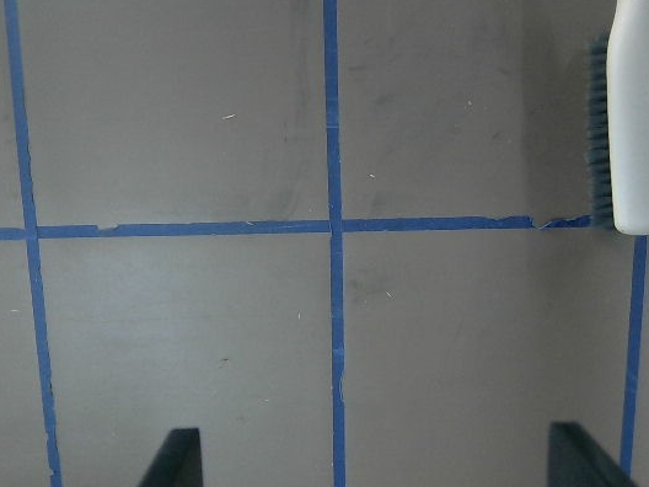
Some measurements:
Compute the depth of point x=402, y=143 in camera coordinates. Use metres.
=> roughly 0.439 m
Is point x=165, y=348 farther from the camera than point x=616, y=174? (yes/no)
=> yes
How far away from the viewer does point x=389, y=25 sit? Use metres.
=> roughly 0.424 m
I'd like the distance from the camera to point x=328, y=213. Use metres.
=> roughly 0.451 m
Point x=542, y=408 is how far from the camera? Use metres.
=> roughly 0.473 m
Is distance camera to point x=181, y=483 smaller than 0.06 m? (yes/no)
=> no
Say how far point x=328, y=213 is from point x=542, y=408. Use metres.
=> roughly 0.240 m
